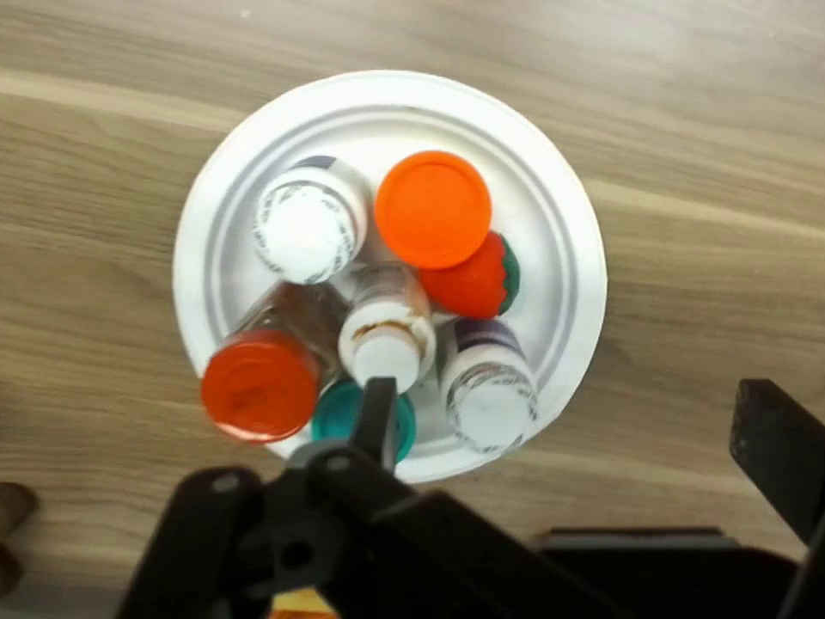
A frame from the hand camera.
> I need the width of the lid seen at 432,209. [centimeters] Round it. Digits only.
5
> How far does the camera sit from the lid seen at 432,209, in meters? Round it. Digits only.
0.27
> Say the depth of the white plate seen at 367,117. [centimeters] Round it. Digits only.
30
